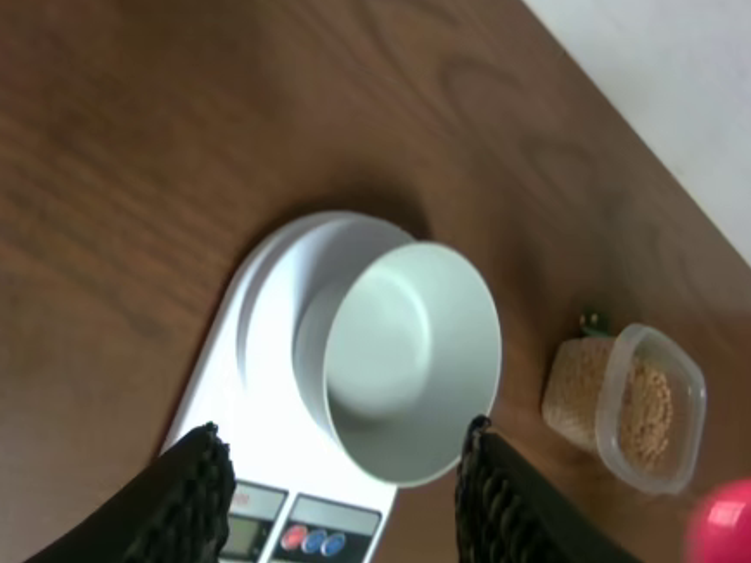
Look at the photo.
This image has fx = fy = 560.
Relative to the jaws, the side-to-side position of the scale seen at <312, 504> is 20 mm left.
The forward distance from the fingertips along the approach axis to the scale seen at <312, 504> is 153 mm.
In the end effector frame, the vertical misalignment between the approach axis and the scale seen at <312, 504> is 187 mm down.
